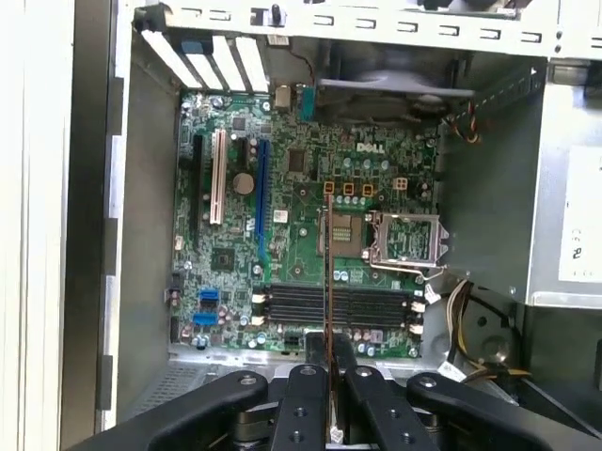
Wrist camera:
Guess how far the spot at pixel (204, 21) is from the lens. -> 19.1 centimeters
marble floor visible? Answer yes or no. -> no
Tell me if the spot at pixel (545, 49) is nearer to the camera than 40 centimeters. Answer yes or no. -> yes
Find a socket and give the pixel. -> (404, 238)
